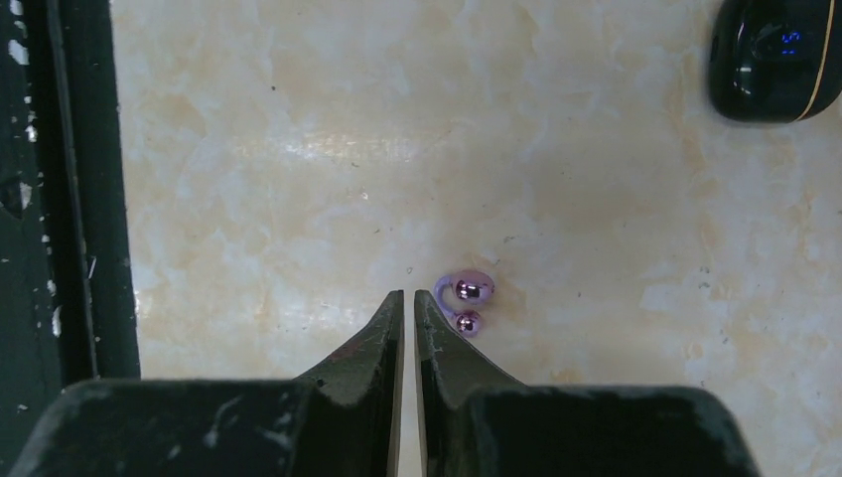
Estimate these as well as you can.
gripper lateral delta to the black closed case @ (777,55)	13.1 cm right
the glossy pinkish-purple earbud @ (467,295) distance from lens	19.0 cm
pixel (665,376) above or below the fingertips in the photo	below
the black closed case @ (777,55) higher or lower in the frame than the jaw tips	higher
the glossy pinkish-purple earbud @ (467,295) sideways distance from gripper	2.4 cm right
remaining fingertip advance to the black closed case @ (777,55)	6.7 cm
